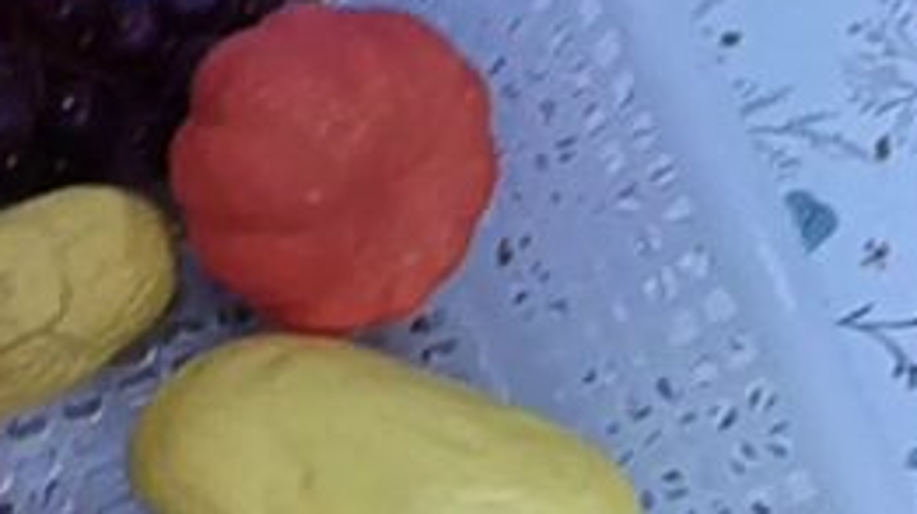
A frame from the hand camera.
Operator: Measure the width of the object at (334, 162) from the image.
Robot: Somewhere near 3.0 inches.
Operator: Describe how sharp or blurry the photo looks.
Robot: The photo is rather soft and blurry, with little fine detail.
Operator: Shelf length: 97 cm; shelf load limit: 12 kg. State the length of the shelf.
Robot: 97 cm
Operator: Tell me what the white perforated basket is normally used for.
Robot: It is normally used for holding or draining items such as fruit and vegetables.
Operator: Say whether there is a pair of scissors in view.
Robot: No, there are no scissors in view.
